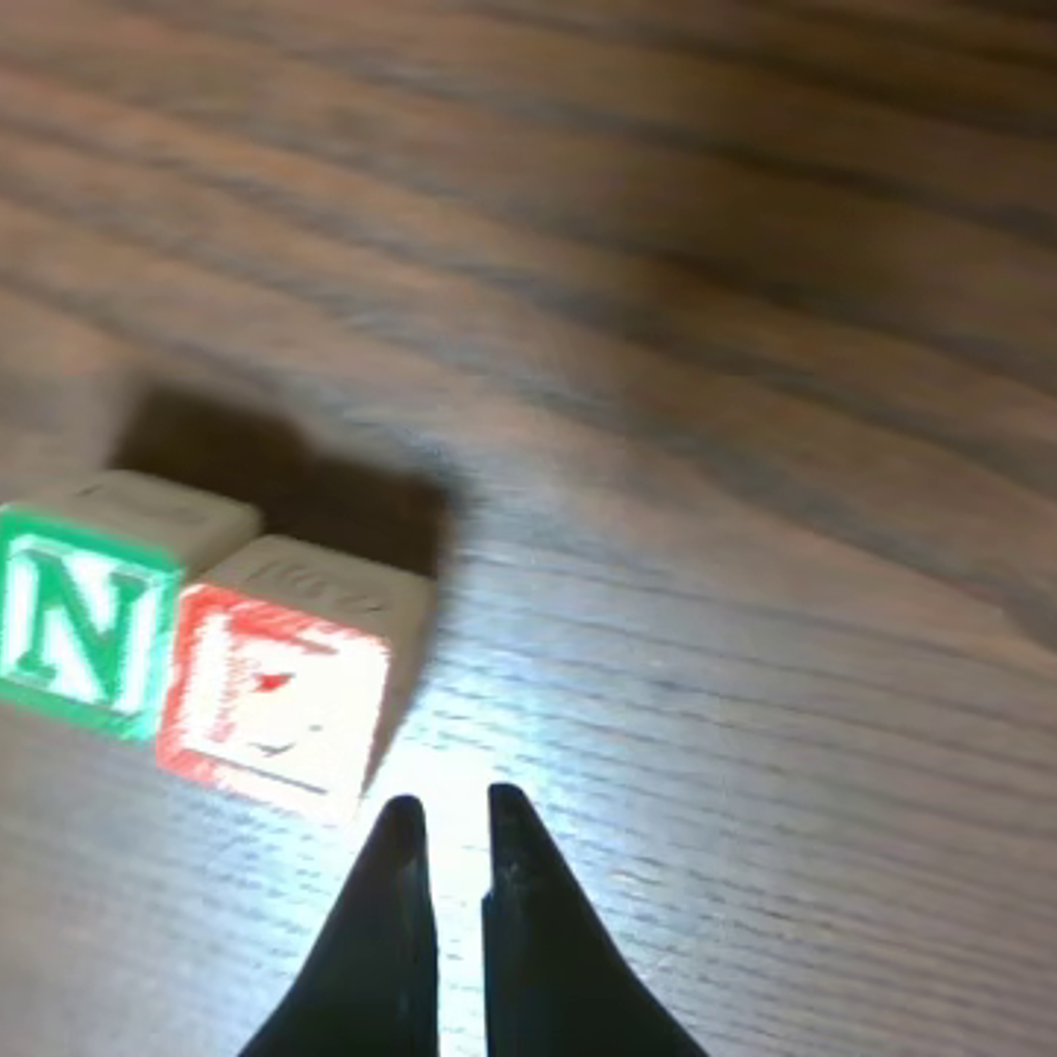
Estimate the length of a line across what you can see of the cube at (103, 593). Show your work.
Actual span ≈ 4.0 cm
Opposite edges: (67, 717), (139, 475)
Span in the image = √((139 - 67)² + (717 - 475)²) = 252 px
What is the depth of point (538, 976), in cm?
6.2
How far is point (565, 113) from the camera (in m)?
0.14
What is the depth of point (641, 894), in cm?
16.0
